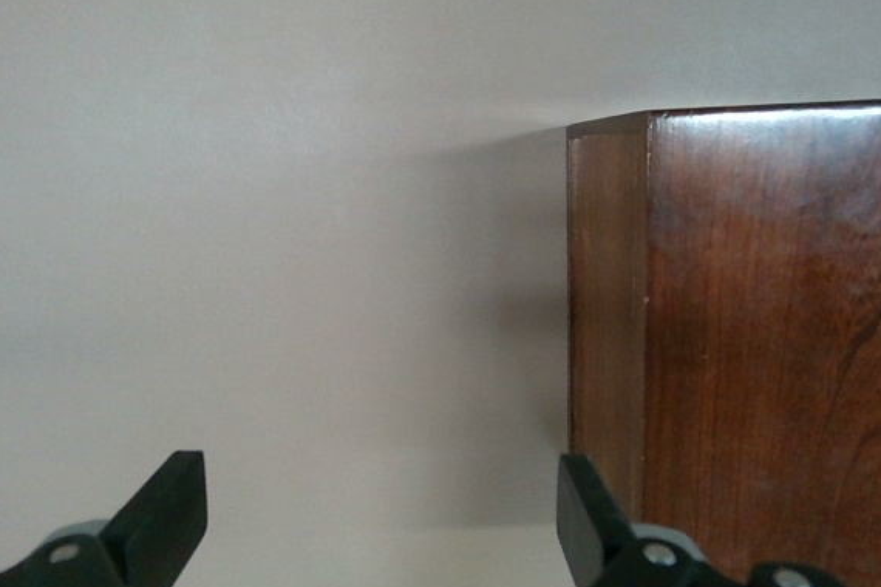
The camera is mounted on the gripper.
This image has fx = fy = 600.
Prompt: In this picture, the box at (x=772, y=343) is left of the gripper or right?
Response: Should be right.

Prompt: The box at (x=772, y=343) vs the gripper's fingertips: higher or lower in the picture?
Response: In the picture, the box at (x=772, y=343) appears higher than the gripper's fingertips.

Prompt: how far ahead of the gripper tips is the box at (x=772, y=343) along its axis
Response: Approx. 20.7cm.

